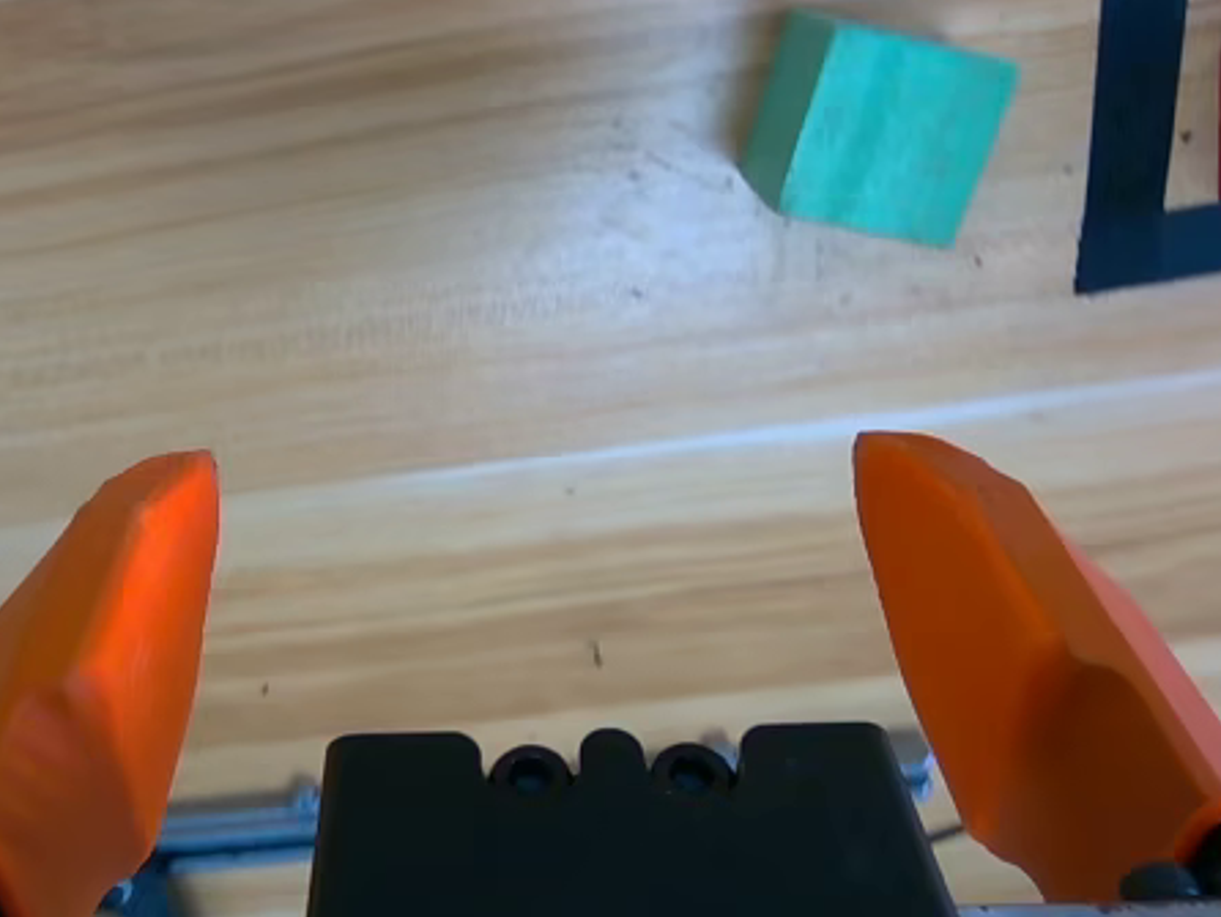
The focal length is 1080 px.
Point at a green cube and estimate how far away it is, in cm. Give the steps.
Position in the image: (877, 124)
Endpoints: (845, 228), (894, 32)
Size in the image = √((894 − 845)² + (228 − 32)²) = 202 px
Real size ≈ 4.0 cm
Distance from the camera = focal length × real size ÷ size in the image = 1080 × 4.0 ÷ 202 = 21.4 cm
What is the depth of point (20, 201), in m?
0.275
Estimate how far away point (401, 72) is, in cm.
26.0
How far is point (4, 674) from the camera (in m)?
0.094
